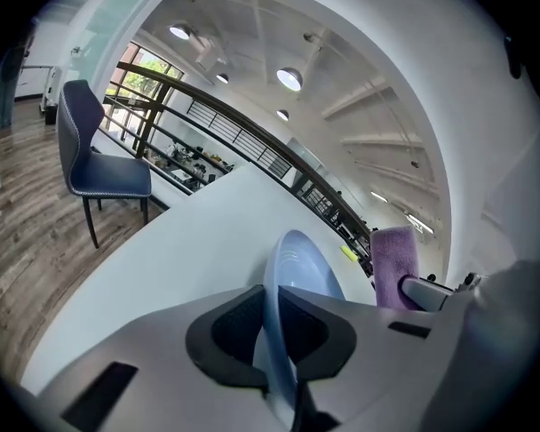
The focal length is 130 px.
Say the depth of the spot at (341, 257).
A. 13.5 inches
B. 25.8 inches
B
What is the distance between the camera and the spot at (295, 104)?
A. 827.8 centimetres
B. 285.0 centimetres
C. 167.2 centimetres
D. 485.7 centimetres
D
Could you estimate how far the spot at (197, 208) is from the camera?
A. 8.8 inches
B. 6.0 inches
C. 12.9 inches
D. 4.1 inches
A
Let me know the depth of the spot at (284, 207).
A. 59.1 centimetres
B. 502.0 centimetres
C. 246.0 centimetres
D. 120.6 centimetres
A
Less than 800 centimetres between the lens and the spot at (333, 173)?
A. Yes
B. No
A
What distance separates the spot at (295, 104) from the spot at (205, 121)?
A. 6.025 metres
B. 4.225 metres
B
